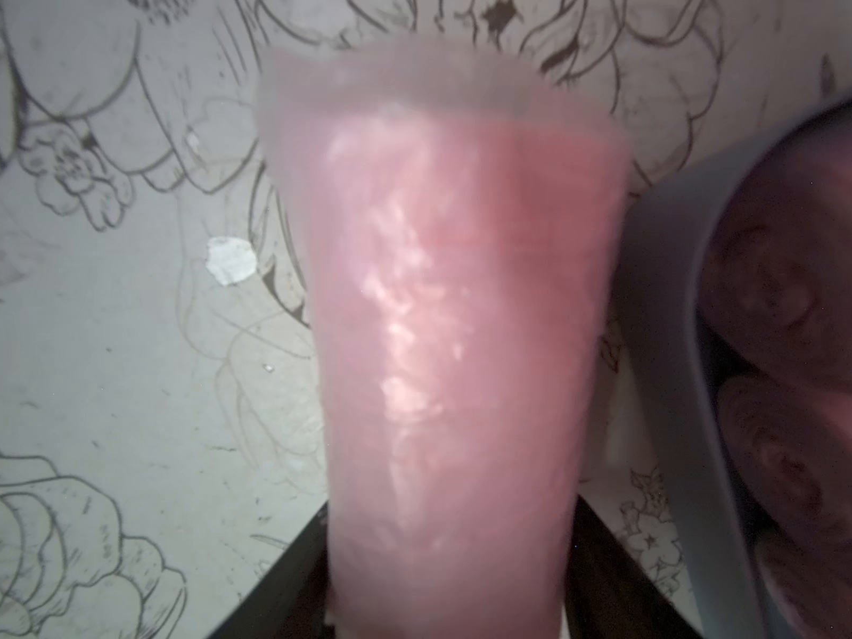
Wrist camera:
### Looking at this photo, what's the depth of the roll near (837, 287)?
Approximately 5.3 cm.

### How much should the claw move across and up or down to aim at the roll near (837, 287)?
The offset is 5.6 cm right and 6.8 cm up.

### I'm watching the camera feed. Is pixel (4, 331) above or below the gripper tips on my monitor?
In the picture, pixel (4, 331) is above the gripper tips.

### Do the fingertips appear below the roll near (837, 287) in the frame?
Yes.

